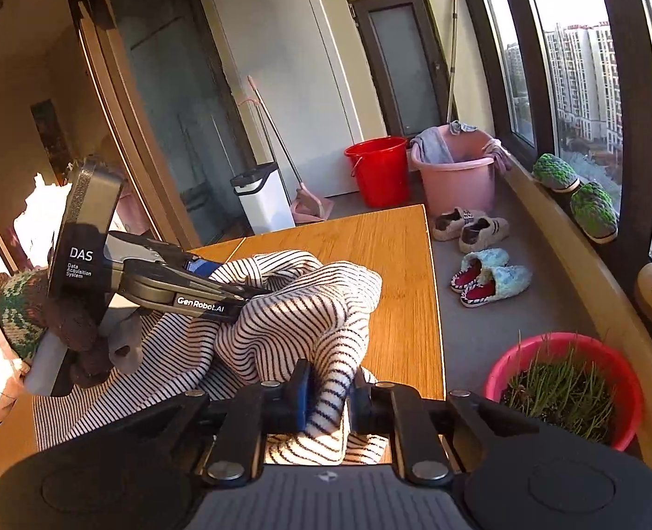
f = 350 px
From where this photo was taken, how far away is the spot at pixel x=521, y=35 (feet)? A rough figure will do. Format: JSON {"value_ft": 3}
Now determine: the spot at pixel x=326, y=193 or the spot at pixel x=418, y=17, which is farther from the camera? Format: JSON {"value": "spot at pixel x=326, y=193"}
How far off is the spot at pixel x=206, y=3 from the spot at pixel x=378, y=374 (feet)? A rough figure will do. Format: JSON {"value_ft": 8}
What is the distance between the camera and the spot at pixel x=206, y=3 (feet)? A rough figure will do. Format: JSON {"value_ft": 5}
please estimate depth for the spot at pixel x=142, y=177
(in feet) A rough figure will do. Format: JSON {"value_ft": 4}
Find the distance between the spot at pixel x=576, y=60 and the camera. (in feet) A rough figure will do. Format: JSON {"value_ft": 2}
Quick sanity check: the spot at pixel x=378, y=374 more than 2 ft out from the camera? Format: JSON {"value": false}
